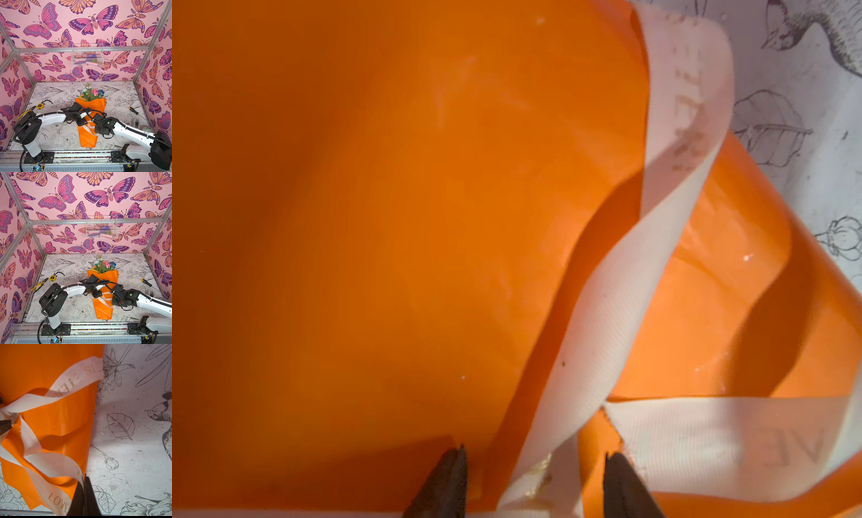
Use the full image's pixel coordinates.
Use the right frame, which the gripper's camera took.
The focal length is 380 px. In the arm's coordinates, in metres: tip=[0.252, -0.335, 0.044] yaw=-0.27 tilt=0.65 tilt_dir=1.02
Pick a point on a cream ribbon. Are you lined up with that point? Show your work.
Cream ribbon: at (598, 309)
Where the gripper would land if lowered straight down: (529, 475)
Offset right in the image ≈ 0.014 m
Offset up in the image ≈ 0.039 m
Image right, in the arm's axes = (cos(yaw), sin(yaw)) = (cos(-0.27), sin(-0.27)) = (0.964, -0.267)
Image up, in the arm's axes = (-sin(yaw), cos(yaw)) = (0.267, 0.964)
Move = offset right × image right + offset up × image up = 0.014 × (0.964, -0.267) + 0.039 × (0.267, 0.964) = (0.024, 0.034) m
Goal = tip + move = (0.252, -0.335) + (0.024, 0.034) = (0.276, -0.301) m
Length of the move = √(0.024² + 0.034²) = 0.042 m
Lined up (within 0.02 m)? 0.042 ≥ 0.02, so no
